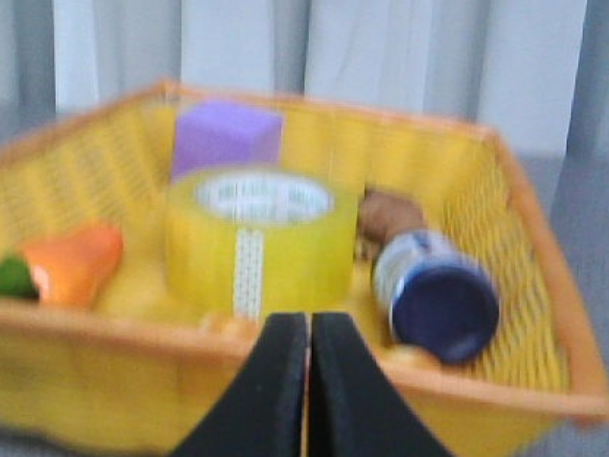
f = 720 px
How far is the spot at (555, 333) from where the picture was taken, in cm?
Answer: 27.8 cm.
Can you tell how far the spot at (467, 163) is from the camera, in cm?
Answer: 56.0 cm.
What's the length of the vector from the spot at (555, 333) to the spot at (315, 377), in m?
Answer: 0.209 m.
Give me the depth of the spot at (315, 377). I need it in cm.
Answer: 9.3 cm.
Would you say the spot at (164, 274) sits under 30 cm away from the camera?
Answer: No.
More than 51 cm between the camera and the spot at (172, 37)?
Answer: Yes.
